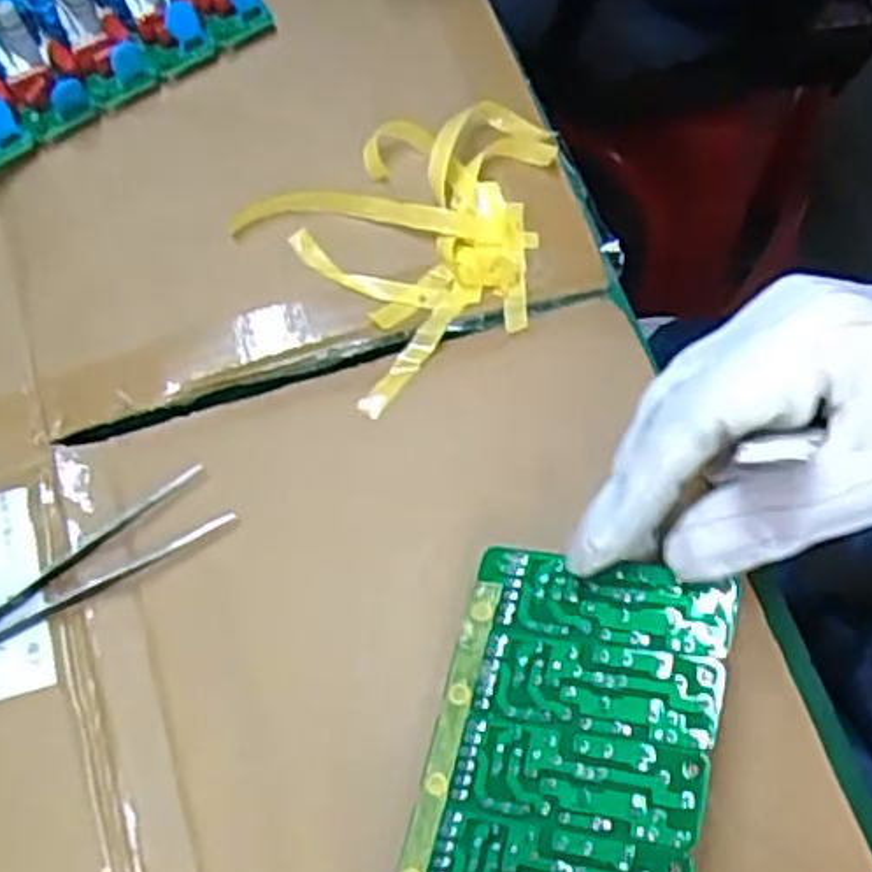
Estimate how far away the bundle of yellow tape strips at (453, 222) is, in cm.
36.0
